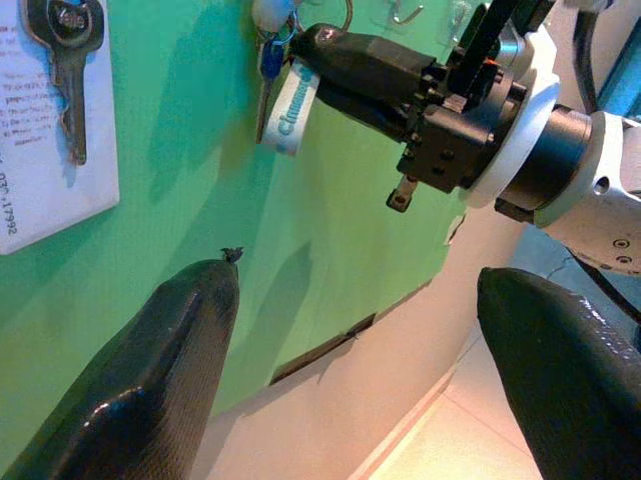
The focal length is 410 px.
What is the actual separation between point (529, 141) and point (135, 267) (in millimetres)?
179

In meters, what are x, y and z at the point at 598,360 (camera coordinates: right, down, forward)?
(0.042, 0.019, 0.063)

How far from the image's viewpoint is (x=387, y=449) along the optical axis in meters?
0.927

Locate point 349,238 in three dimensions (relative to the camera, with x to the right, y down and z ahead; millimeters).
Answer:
(21, -1, 346)

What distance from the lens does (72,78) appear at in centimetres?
12.7

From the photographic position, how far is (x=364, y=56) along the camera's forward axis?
17.0cm

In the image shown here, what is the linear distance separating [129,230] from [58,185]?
0.045 m

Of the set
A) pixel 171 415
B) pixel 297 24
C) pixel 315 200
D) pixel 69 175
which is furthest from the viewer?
pixel 315 200

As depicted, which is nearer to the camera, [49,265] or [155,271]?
[49,265]

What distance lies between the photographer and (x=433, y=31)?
0.983ft

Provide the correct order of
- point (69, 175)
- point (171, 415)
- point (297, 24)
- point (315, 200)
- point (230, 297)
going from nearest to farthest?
point (171, 415) → point (230, 297) → point (69, 175) → point (297, 24) → point (315, 200)

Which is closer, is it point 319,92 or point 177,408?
point 177,408

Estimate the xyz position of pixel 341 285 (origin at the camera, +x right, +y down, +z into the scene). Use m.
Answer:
(0.016, 0.042, 0.373)

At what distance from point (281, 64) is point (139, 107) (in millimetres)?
66

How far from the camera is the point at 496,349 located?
91mm

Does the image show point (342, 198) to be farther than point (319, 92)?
Yes

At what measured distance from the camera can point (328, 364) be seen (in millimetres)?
451

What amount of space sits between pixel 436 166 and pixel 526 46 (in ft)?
0.222

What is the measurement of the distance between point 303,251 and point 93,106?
18.5 centimetres

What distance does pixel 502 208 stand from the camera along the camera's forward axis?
0.633 feet

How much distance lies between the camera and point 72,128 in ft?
0.438

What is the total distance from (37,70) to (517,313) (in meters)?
0.143

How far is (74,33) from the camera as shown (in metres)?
0.122
